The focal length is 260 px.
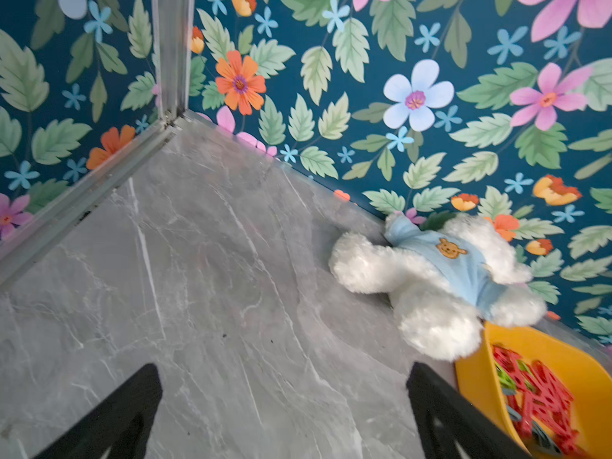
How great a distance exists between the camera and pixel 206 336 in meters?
0.271

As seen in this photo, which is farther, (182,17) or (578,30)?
(182,17)

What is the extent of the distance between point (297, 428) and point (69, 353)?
227mm

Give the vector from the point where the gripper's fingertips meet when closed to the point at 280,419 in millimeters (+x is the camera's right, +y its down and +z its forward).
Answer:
(-20, 131, 165)

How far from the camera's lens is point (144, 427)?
0.254ft

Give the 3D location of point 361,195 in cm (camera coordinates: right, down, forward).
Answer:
(10.1, -5.9, 48.9)

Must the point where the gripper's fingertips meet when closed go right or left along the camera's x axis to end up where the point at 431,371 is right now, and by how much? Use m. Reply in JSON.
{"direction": "right", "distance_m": 0.049}

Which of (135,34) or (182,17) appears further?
(182,17)

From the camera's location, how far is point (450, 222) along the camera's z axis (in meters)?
0.409

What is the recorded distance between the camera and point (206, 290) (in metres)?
0.296

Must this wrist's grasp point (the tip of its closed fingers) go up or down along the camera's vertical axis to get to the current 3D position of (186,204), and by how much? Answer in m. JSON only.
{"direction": "up", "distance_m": 0.083}

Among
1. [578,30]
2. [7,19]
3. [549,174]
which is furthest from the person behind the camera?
[549,174]

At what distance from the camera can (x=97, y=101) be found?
305 millimetres

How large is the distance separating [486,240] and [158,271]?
43.8cm

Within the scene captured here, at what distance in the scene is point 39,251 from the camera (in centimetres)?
24.9

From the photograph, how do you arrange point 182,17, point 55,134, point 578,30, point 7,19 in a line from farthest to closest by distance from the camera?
point 182,17, point 578,30, point 55,134, point 7,19

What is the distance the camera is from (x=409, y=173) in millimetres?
442

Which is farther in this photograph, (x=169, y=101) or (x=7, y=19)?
(x=169, y=101)

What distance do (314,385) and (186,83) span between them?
46.1 centimetres

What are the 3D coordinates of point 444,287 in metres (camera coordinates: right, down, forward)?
(0.166, 0.067, 0.324)

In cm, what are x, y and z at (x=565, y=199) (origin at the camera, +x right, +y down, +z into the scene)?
(39.1, -4.2, 41.7)

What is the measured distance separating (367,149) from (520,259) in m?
0.354

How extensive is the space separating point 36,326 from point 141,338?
8.8 centimetres

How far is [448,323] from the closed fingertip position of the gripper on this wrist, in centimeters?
20.1

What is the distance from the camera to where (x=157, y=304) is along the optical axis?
267mm

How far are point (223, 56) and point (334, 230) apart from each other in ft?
1.004

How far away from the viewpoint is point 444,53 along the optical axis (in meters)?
0.330
